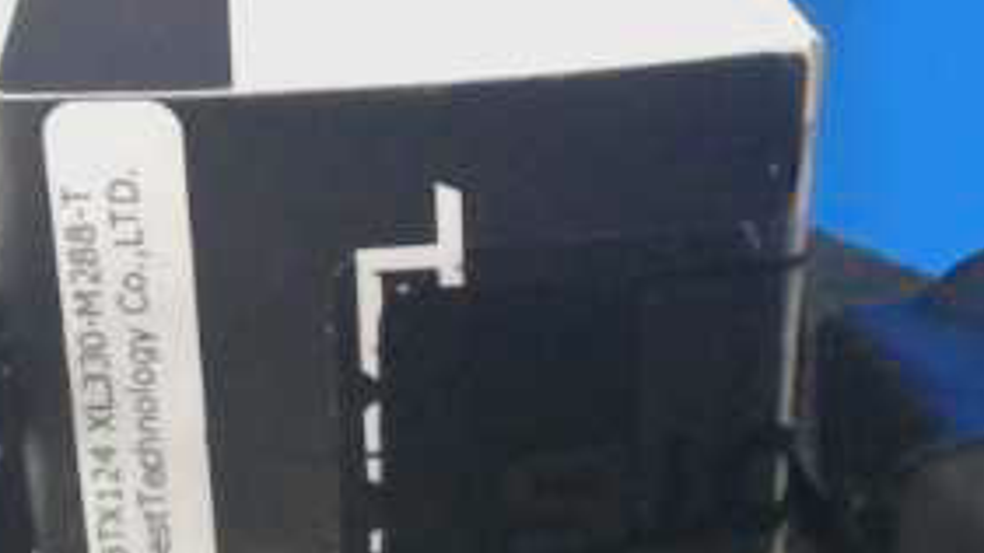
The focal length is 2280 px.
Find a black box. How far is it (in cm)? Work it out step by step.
Location: (397, 148)
Edges: (25, 396), (794, 346)
Apparent size = √((794 − 25)² + (396 − 346)²) = 771 px
True size ≈ 4.3 cm
Depth = focal length × true size ÷ apparent size = 2280 × 4.3 ÷ 771 = 12.7 cm
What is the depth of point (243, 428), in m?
0.129
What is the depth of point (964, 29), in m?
0.451
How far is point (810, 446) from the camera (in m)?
0.126
